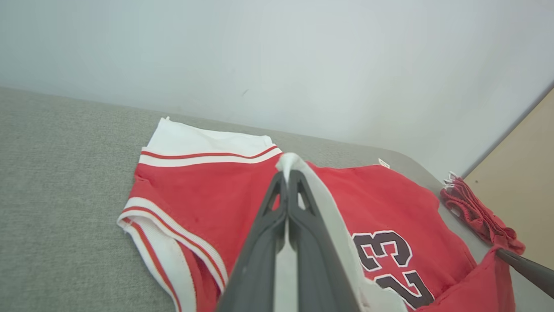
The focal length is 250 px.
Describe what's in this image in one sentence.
A red and white sports-style garment lies on a grey fabric surface against a pale wall, with a dark gripper in the foreground and a bunched piece of red cloth off to the right.
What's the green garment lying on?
It's red and white, on a grey fabric surface.
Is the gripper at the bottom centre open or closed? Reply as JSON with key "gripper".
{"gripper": "closed"}
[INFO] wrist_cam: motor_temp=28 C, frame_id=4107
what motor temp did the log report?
The log reported a motor temp of 28 C.
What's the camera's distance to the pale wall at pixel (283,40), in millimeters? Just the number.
505
